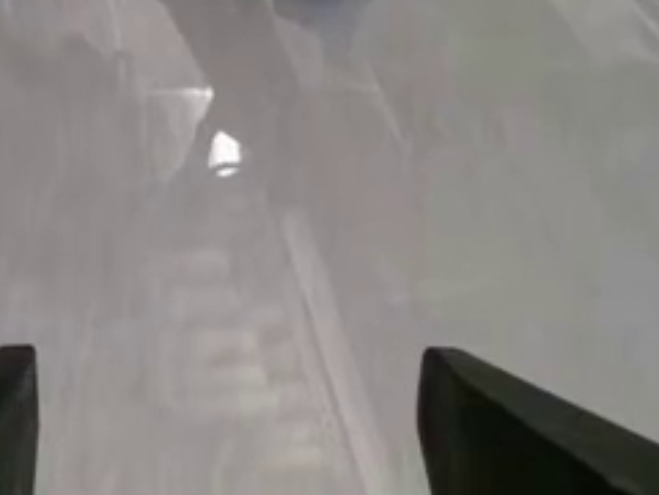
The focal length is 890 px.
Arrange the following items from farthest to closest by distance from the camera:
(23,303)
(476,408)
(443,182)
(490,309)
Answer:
(443,182)
(490,309)
(23,303)
(476,408)

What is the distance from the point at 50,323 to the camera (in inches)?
9.80

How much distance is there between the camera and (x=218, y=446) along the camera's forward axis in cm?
22.9

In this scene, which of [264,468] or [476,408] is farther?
[264,468]

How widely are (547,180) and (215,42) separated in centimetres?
13.7

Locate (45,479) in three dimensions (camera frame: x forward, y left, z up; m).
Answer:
(0.215, 0.071, -0.058)

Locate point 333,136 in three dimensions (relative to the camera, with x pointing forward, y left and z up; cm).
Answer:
(32.3, 0.0, 3.9)

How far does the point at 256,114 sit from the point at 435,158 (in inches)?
2.54

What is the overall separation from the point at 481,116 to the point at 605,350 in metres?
0.105

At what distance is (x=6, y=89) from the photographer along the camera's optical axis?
32.4 centimetres

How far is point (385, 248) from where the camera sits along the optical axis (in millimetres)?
287

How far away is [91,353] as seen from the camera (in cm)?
24.4

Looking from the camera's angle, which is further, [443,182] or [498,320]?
[443,182]

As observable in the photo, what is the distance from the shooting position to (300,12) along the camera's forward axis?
1.241 ft

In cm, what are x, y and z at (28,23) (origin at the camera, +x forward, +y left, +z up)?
(35.7, 12.5, 9.4)

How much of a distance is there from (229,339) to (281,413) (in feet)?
0.091

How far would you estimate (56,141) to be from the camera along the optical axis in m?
0.305

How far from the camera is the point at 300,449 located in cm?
23.2

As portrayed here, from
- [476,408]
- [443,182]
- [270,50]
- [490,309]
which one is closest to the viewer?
[476,408]

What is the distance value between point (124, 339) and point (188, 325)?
0.019 meters

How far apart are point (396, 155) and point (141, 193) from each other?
89mm

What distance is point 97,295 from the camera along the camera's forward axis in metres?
0.259

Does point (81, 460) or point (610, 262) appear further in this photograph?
point (610, 262)
